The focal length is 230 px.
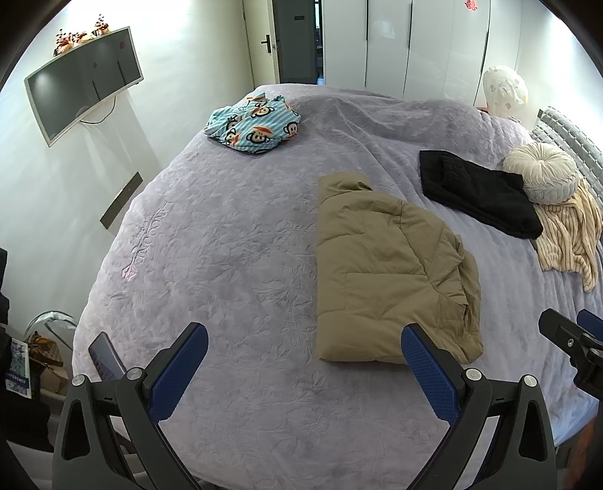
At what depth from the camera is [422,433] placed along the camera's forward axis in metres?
0.27

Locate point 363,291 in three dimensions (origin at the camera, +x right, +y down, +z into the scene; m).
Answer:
(0.098, 0.058, 0.361)

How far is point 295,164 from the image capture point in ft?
2.17

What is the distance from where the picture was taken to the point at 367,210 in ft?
1.37

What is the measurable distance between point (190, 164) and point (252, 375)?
0.68 meters

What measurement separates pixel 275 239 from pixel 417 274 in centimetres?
29.3

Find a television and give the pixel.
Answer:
[82,83]

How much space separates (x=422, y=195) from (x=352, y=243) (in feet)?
1.19

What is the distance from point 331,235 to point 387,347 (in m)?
0.21

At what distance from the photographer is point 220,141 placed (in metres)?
0.74

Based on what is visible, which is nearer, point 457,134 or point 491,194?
point 491,194

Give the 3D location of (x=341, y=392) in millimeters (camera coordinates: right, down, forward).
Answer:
(64, 226, 331)

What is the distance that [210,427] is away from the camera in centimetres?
29.1

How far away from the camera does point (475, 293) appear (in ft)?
1.19

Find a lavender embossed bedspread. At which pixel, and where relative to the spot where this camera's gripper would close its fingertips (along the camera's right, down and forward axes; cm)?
[225, 244], offset (-16.8, -5.8, 35.8)

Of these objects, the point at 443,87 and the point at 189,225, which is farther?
the point at 443,87

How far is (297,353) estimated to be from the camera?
0.37 metres

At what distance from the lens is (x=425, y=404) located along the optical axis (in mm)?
301

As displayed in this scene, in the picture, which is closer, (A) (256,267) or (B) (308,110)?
(A) (256,267)
